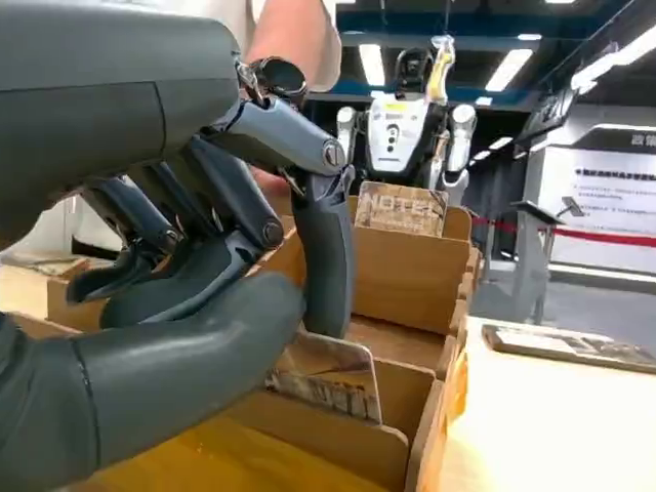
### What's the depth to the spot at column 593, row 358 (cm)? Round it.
43

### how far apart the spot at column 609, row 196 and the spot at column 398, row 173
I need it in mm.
4573

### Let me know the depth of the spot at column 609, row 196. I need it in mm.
5406

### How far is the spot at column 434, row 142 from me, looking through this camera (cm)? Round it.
200

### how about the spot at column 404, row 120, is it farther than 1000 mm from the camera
Yep

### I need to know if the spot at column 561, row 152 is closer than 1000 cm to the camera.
Yep

